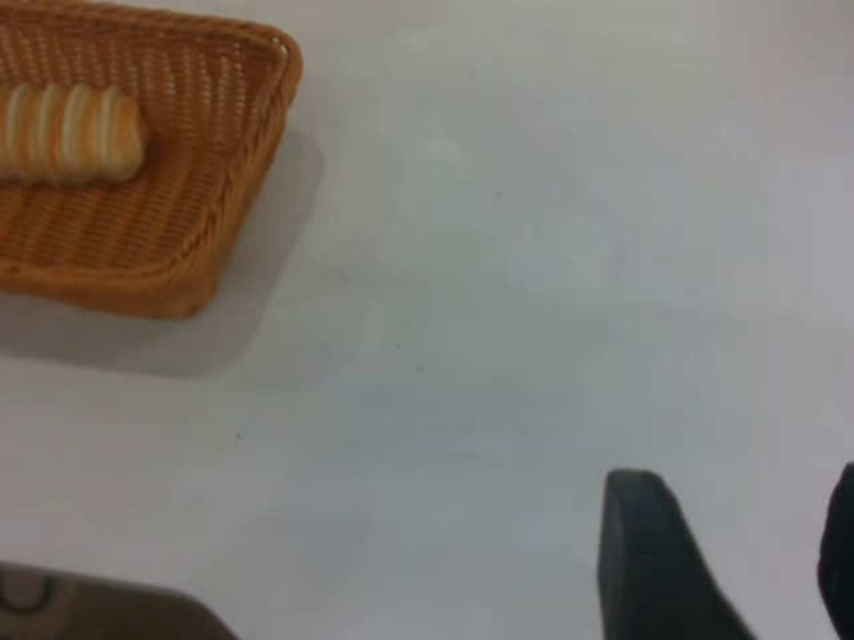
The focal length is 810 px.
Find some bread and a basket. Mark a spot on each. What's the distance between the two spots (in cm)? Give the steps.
Bread: at (78, 134), depth ≈ 48.4 cm
Basket: at (138, 247), depth ≈ 49.5 cm
Difference across the image ≈ 7.3 cm
Depth difference = 49.5 - 48.4 = 1.1 cm
Distance = √(difference across the image² + depth difference²) = √(7.3² + 1.1²) = 7.4 cm
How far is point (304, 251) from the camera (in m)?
0.513
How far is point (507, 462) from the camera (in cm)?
44.2
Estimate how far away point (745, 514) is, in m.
0.428
